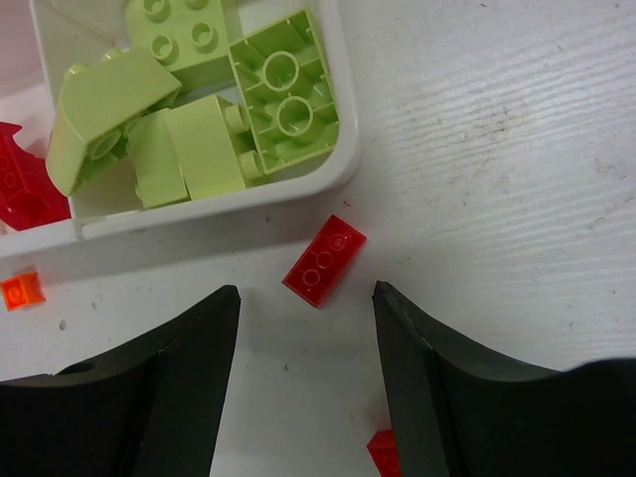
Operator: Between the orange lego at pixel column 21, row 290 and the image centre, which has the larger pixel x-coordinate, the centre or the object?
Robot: The centre
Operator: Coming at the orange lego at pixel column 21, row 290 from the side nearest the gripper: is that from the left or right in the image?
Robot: Right
